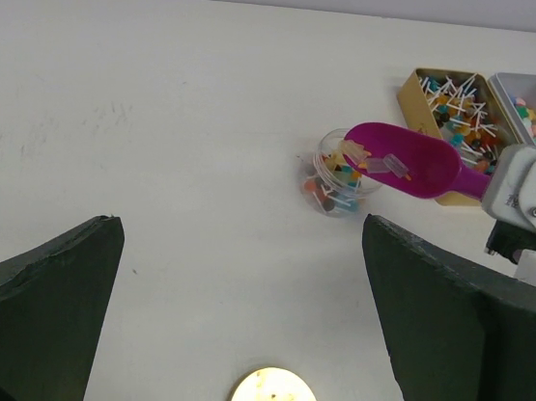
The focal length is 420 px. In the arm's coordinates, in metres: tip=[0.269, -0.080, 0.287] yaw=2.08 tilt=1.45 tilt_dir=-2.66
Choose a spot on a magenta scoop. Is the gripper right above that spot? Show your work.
Magenta scoop: at (441, 174)
Going straight down, the gripper lands at: (181, 355)
Gap right in the picture: about 0.215 m
Gap up in the picture: about 0.140 m
Picture right, in the arm's axes = (cos(yaw), sin(yaw)) = (cos(2.08), sin(2.08)) = (-0.487, 0.873)
Picture up, in the arm's axes = (-sin(yaw), cos(yaw)) = (-0.873, -0.487)
Move = gap right * picture right + gap up * picture up = 0.215 * (-0.487, 0.873) + 0.140 * (-0.873, -0.487) = (-0.227, 0.120) m
Goal = tip + move = (0.269, -0.080) + (-0.227, 0.120) = (0.042, 0.040) m
Length of the move = sqrt((-0.227)^2 + 0.120^2) = 0.257 m
Lined up (within 0.02 m)? 0.257 >= 0.02, so no
